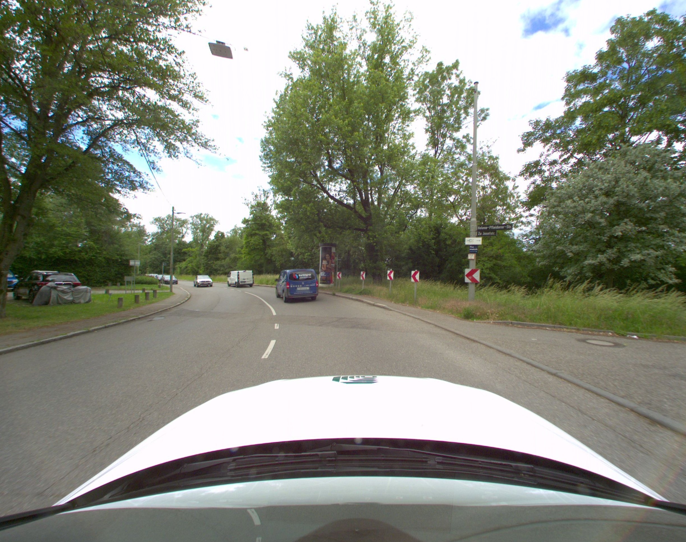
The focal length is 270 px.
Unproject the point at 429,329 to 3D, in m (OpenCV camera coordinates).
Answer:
(2.26, 1.53, 7.08)

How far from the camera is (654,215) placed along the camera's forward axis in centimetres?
957

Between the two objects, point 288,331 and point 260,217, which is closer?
point 288,331

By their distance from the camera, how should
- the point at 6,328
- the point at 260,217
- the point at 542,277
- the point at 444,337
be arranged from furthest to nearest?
the point at 260,217, the point at 542,277, the point at 6,328, the point at 444,337

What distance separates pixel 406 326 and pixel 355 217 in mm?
15741

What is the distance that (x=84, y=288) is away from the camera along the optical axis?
15.3m

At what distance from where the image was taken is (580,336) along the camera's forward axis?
6267mm

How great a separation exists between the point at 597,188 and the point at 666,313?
599cm

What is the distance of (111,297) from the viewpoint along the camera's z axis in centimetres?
1865

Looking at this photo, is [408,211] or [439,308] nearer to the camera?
[439,308]

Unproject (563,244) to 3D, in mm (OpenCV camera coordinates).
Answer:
(10031, -1154, 12090)

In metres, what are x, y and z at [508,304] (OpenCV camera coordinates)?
(5.27, 1.04, 8.51)

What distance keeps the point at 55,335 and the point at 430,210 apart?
57.4ft

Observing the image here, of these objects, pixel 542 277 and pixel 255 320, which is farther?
pixel 542 277

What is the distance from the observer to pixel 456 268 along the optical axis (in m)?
17.7

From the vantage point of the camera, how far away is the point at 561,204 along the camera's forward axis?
11715 millimetres

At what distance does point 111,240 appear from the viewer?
29.5m

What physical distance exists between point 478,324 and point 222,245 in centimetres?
6148

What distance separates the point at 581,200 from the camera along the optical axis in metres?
10.3

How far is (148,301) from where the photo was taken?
1685 cm

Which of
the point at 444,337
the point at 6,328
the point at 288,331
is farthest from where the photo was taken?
the point at 6,328

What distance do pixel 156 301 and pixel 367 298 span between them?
13185mm

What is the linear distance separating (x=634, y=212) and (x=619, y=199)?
1355mm
